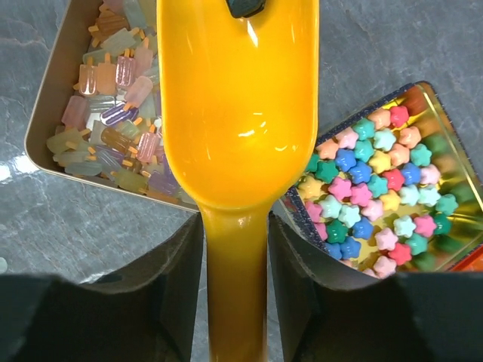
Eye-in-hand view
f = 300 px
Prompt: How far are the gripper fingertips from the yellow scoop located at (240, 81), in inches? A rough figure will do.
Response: 3 in

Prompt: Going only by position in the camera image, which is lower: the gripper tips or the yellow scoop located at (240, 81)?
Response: The gripper tips

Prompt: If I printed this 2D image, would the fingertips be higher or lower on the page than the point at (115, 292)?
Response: Higher

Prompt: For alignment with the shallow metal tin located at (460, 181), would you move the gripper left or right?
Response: Right

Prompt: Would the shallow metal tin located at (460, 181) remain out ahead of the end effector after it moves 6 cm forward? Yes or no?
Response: Yes

